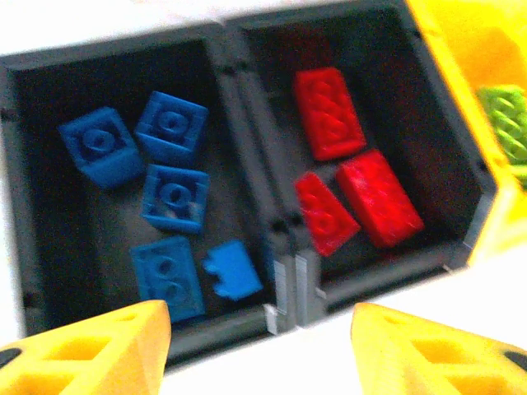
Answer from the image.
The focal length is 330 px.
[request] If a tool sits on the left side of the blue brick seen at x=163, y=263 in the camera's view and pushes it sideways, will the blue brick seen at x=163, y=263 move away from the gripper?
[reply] No.
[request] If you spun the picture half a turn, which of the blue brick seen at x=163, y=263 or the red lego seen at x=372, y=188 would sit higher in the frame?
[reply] The blue brick.
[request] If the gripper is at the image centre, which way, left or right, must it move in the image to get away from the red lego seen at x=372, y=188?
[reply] Left.
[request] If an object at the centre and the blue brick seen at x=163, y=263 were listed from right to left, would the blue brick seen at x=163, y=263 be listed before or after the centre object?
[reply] After.
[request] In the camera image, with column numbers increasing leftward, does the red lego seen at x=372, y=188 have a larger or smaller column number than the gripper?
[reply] Smaller.
